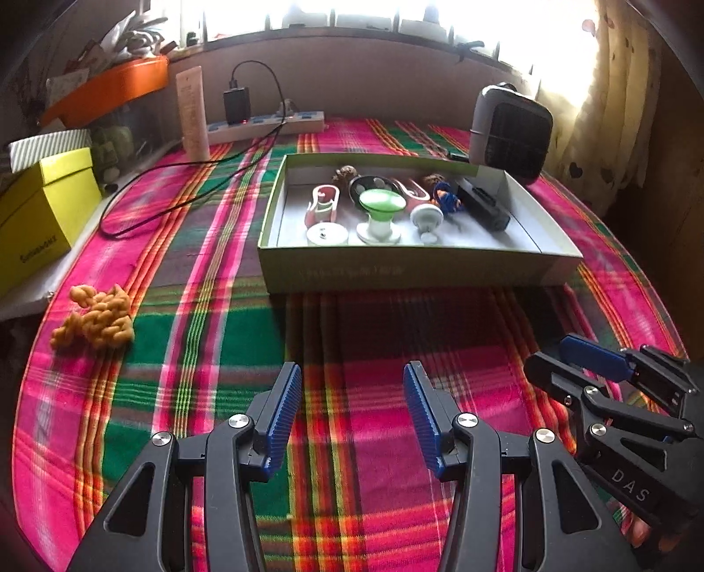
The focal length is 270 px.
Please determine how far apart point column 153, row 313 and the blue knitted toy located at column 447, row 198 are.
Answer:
24.8 centimeters
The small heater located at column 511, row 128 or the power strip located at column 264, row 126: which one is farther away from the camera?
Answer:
the power strip
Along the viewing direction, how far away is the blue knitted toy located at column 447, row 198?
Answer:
21.6 centimeters
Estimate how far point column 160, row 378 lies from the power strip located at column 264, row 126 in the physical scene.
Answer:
40.7 centimeters
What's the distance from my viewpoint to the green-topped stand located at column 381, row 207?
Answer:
17.4 centimeters
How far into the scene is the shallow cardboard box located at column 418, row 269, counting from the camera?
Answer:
15.4 centimeters
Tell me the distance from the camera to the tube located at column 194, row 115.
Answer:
25.2 centimeters
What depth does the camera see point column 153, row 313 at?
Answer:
14.7 centimeters
